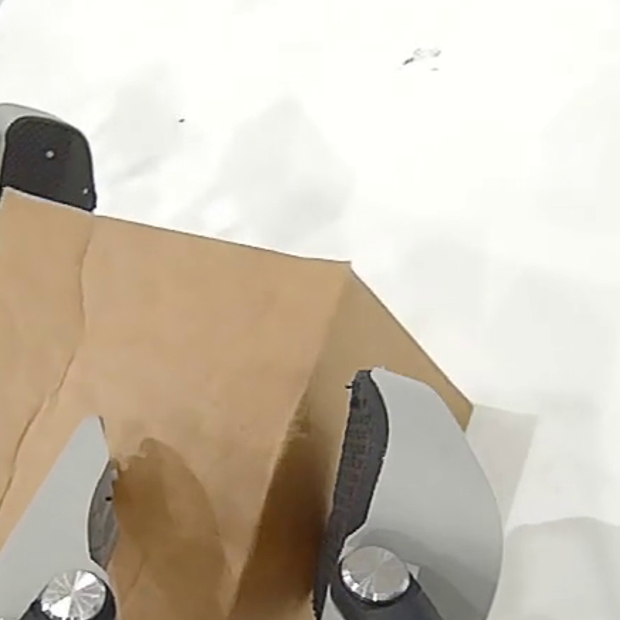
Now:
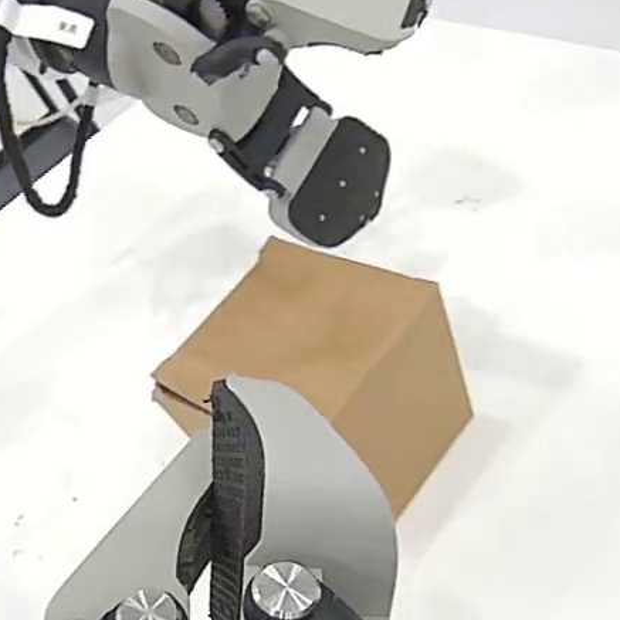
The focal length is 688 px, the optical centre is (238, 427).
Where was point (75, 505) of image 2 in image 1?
out of view
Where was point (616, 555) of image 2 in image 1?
out of view
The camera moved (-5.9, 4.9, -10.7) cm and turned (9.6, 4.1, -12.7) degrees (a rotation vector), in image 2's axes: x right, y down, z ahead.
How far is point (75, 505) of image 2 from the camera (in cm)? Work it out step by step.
Match in image 1: out of view, so can't triangulate
Depth by eye ≈ 37.2 cm
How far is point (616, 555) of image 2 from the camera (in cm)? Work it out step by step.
Match in image 1: out of view, so can't triangulate
Depth by eye ≈ 23.6 cm
